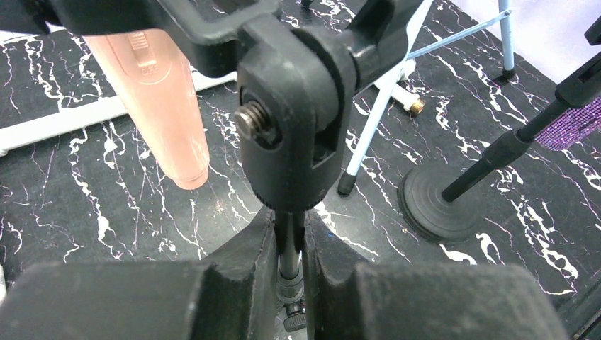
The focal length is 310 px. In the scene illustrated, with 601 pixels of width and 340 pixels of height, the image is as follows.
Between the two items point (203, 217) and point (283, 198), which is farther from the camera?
point (203, 217)

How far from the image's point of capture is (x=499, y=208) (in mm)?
399

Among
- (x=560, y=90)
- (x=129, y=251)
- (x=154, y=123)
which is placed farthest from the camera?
(x=129, y=251)

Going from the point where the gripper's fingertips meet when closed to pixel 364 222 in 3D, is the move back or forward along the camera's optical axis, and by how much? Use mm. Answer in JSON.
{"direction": "forward", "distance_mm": 225}

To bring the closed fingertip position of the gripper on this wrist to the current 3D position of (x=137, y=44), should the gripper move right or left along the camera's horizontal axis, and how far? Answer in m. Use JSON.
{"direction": "left", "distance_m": 0.051}

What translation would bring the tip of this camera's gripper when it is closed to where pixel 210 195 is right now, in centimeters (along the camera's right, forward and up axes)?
(-10.1, 22.3, -1.0)

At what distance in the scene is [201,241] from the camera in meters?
0.34

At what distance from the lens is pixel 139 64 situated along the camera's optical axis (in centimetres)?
11.1

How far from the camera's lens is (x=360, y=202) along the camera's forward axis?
386 millimetres

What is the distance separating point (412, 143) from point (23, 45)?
602 millimetres

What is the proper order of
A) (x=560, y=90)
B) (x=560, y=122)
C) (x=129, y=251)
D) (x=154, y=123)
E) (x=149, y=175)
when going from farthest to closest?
(x=149, y=175), (x=129, y=251), (x=560, y=122), (x=560, y=90), (x=154, y=123)

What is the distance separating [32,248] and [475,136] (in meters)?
0.58

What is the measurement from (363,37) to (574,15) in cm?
65.1

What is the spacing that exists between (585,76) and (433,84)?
30.6cm

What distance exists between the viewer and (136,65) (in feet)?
0.36

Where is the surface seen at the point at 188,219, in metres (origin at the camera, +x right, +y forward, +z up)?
(-0.124, 0.357, -0.054)

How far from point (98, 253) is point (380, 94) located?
1.161 ft

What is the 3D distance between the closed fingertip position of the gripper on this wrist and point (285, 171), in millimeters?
84

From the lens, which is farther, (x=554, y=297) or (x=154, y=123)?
(x=554, y=297)

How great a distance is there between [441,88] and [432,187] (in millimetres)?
202

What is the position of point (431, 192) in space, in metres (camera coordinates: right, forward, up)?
(0.172, 0.383, -0.024)

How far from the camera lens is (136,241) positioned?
0.34 meters

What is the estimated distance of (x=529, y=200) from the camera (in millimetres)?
409

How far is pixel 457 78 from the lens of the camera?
1.677 ft

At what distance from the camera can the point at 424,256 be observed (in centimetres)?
36.0

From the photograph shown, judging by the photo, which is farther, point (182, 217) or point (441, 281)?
point (182, 217)

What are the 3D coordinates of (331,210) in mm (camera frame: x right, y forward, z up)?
(45, 378, -45)
